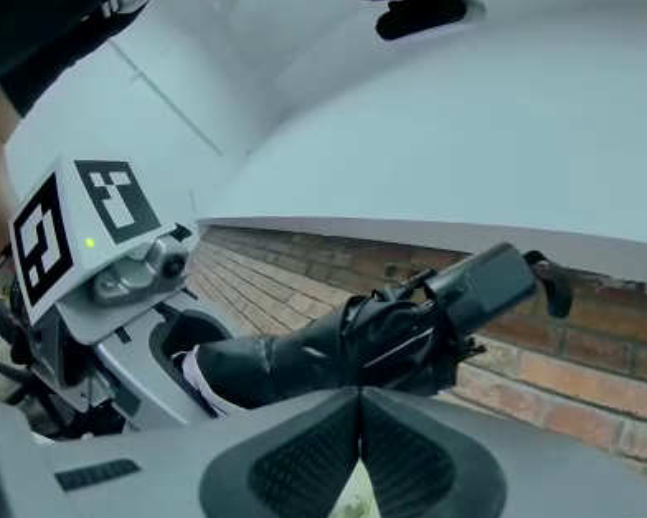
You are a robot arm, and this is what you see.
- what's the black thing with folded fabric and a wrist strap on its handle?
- A folded umbrella
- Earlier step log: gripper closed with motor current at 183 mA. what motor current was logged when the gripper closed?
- 183 mA
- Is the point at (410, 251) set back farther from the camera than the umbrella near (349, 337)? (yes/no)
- yes
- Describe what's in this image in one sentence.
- A folded black umbrella lies in front of a brick and white wall, with the dark textured fingers of a gripper in the foreground and another device with black-and-white markers on the left.
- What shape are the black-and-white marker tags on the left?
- They're square.
